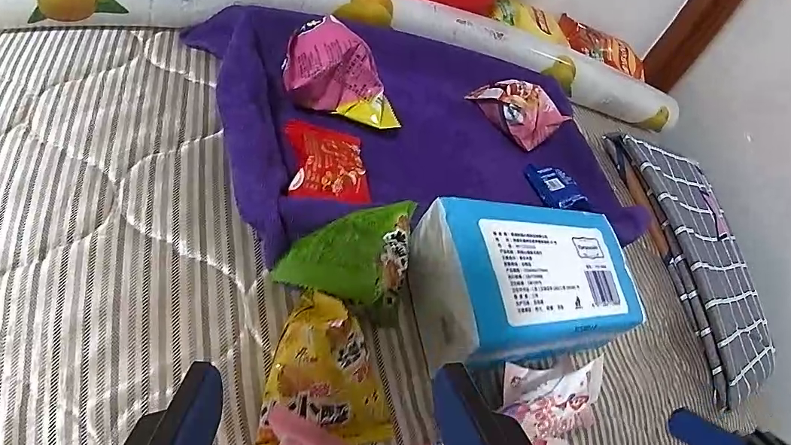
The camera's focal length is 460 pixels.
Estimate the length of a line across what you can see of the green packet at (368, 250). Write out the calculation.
Physical size ≈ 5.7 cm
Edges: (298, 239), (407, 257)
Apparent size = √((407 - 298)² + (257 - 239)²) = 110 px
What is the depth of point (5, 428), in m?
0.170
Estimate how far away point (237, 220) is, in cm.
27.3
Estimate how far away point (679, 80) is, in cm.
62.6
